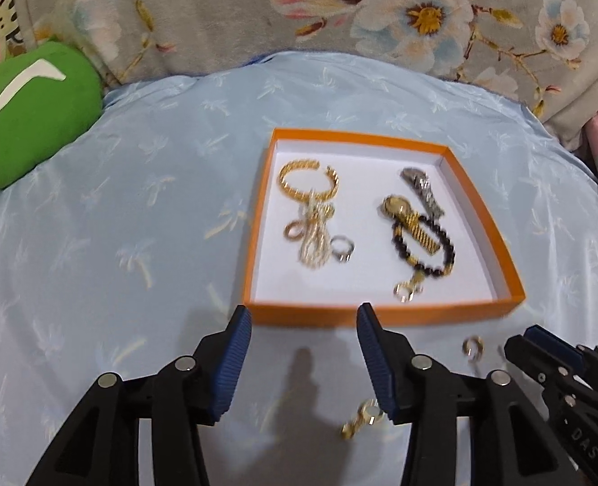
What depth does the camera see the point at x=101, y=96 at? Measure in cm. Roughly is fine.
38 cm
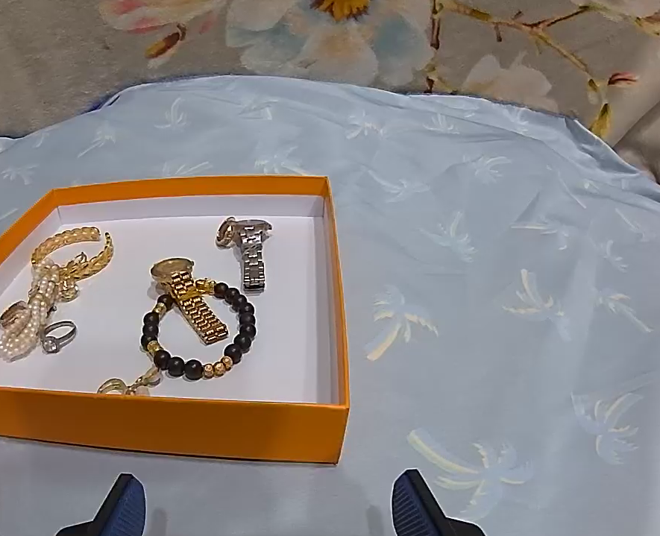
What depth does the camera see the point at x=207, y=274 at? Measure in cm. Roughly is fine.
26 cm
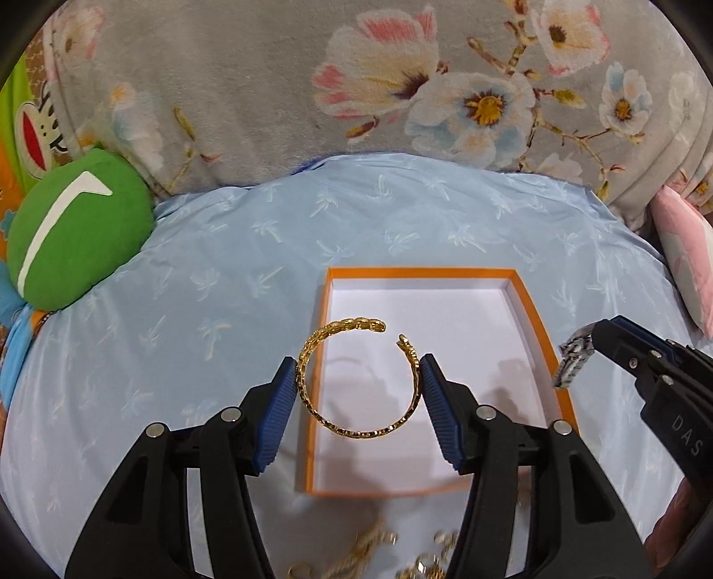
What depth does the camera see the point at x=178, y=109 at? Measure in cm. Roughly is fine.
29 cm
